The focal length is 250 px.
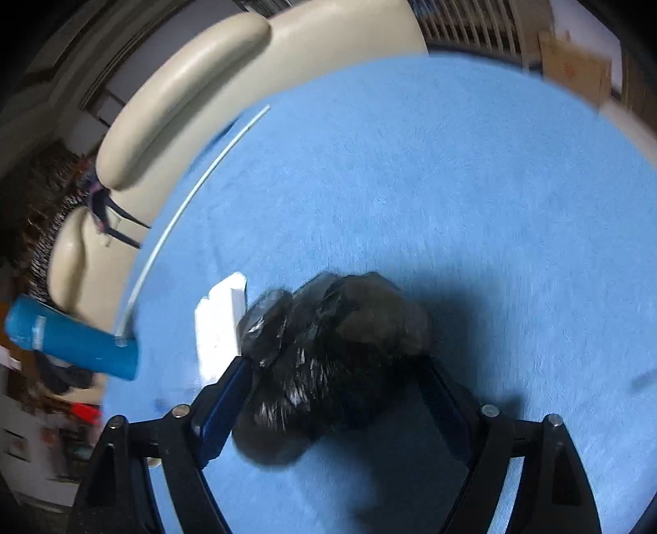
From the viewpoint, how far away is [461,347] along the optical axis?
0.118 meters

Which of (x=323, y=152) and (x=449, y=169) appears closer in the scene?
(x=449, y=169)

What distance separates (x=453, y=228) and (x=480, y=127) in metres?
0.121

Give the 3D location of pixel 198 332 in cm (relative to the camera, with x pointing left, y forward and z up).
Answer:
(11.6, 19.5, -3.7)

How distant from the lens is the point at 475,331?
118 mm

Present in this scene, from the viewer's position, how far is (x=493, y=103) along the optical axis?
0.536 ft

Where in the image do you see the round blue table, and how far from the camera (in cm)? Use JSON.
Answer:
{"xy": [452, 185], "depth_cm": 15.6}

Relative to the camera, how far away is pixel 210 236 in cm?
28.6

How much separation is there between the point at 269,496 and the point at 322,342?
0.438ft

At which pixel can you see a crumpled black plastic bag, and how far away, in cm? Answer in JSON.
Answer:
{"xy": [329, 362], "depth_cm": 10.2}

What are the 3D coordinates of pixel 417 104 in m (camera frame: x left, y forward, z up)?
(-0.092, 0.208, 0.200)

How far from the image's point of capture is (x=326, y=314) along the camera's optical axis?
109 millimetres

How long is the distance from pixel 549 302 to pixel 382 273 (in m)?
0.106

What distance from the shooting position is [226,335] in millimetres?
177

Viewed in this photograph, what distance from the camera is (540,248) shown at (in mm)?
112

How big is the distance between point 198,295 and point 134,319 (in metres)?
0.224

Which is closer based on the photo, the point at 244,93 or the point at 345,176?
the point at 345,176

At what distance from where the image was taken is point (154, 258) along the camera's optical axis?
1.222 feet

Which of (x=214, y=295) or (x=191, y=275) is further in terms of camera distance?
(x=191, y=275)
